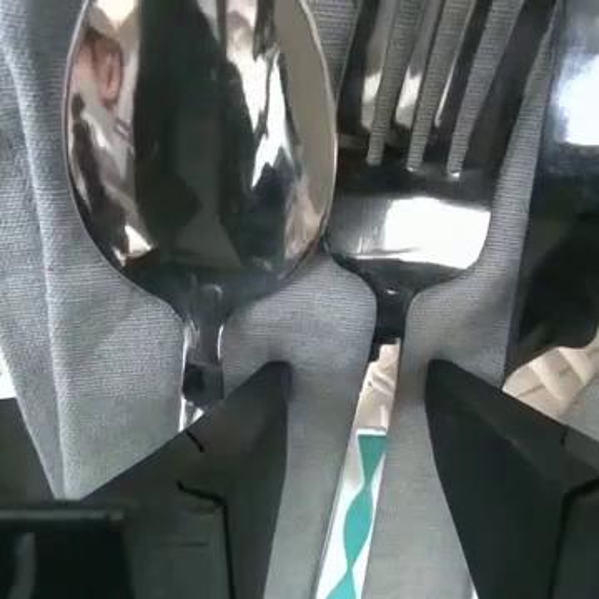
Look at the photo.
In the camera's picture, would you move the gripper up or down to point at the shiny metal spoon at (203, 135)?
up

What lateral correction lines the TCP up with the shiny metal spoon at (203, 135)?
1.1 inches left

What's the camera's distance to the shiny metal spoon at (203, 135)?
3.5 inches

